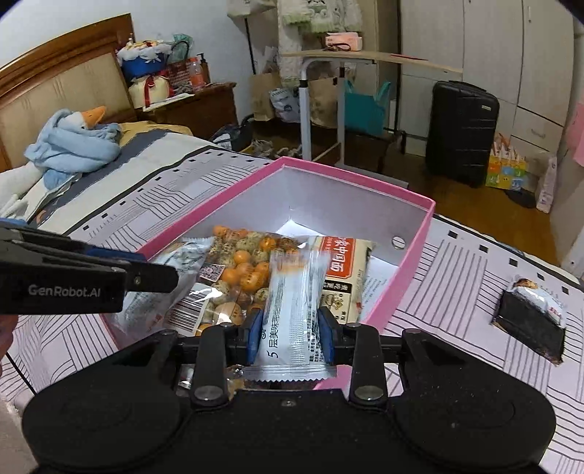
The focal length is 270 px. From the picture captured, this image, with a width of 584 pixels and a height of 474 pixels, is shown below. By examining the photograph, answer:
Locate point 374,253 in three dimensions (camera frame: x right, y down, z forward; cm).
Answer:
(10.9, 0.2, 33.5)

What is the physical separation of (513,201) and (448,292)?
4.566ft

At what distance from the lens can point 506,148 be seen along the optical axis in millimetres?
1073

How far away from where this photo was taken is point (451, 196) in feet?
3.836

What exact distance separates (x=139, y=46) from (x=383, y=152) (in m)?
1.265

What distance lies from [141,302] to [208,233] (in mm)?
146

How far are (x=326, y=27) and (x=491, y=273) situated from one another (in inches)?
51.81

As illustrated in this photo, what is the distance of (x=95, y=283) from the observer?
0.294 feet

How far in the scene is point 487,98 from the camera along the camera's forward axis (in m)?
0.864

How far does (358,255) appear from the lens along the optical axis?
0.944ft

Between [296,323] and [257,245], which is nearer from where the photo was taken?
[296,323]

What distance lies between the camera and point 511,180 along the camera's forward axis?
112.1 centimetres

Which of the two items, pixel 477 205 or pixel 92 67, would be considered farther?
pixel 477 205

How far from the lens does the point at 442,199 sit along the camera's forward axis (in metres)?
1.150

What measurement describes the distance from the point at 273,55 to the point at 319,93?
1.652 ft

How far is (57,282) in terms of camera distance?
0.074 metres

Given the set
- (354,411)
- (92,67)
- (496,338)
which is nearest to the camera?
(354,411)

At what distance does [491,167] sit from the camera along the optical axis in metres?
1.135

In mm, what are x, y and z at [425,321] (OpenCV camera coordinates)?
(149, 75, 264)

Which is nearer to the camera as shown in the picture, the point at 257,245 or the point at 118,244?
the point at 257,245

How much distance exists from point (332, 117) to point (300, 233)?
1181 mm

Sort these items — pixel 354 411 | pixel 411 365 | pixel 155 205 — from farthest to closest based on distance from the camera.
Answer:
pixel 155 205 > pixel 411 365 > pixel 354 411

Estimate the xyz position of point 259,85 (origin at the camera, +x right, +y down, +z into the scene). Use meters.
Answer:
(-0.185, -1.056, 1.485)
